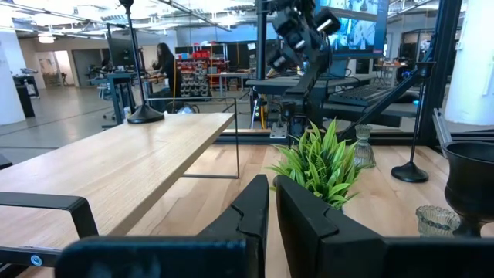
Prompt: What's the distance to the plant from the camera position? Give it in inches.
Response: 11.4

